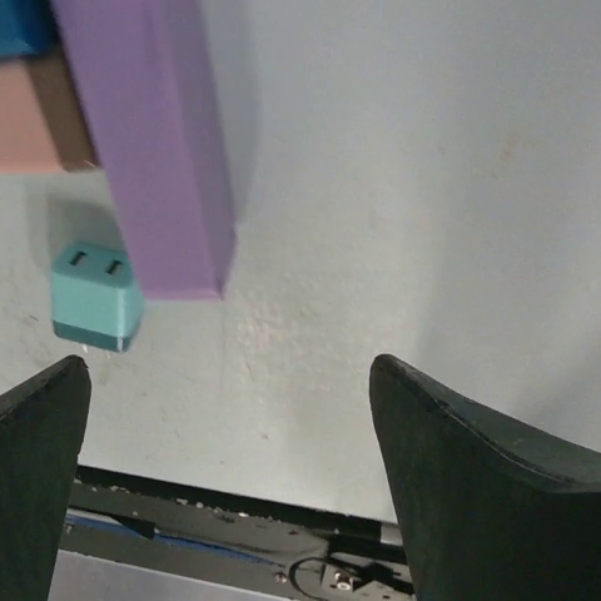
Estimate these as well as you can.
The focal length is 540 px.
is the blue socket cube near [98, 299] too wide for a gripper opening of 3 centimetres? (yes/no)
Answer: Yes
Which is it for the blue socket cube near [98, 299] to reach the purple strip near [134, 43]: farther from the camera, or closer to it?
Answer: Closer
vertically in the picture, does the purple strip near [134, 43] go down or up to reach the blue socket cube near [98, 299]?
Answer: Down
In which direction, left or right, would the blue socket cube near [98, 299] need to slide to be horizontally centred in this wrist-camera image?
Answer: Right
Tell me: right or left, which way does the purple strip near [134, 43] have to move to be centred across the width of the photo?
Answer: Right
